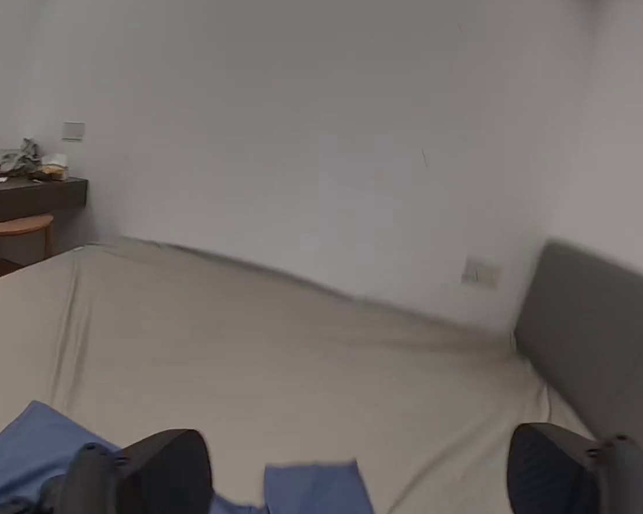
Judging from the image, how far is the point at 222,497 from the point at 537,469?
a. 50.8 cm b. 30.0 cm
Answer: a.
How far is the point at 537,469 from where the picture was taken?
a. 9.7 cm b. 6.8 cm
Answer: b.
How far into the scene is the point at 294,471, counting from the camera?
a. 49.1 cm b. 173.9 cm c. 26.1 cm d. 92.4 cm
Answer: a.
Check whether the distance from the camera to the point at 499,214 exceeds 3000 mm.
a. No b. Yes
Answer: a.
